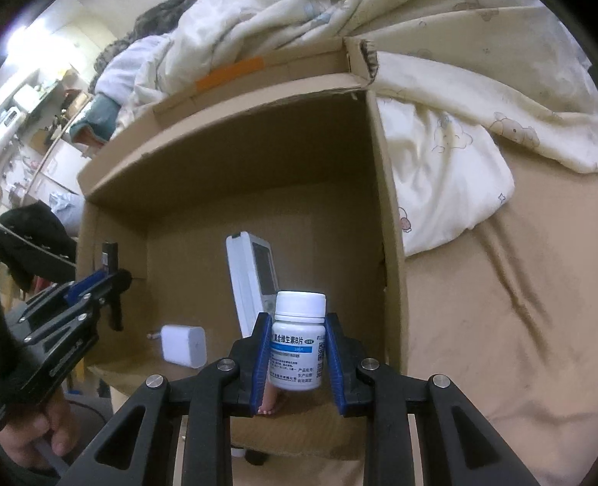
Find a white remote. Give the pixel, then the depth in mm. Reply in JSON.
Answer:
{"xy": [252, 279], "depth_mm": 163}

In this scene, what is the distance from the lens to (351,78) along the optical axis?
0.133 meters

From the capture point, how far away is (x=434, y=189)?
0.566 ft

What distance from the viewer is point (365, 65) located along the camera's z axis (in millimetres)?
100

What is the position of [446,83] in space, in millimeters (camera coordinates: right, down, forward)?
(160, -179, 176)

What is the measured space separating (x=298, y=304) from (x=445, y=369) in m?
0.137

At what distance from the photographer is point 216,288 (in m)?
0.220

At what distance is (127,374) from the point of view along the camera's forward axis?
0.526 ft

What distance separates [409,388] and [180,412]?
0.259 feet

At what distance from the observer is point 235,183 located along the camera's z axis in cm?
20.3

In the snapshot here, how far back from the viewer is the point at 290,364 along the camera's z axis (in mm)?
98

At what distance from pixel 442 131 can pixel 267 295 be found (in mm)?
219

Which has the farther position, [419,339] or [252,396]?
[419,339]

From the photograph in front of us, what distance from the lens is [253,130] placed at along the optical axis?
0.131 m

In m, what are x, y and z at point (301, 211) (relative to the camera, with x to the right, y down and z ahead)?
(0.002, -0.028, 0.207)

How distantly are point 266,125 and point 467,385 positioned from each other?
23.6cm

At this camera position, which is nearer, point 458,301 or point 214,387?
point 214,387

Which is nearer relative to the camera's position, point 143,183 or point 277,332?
point 277,332

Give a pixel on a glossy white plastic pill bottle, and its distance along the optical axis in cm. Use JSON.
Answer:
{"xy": [298, 340], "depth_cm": 10.0}
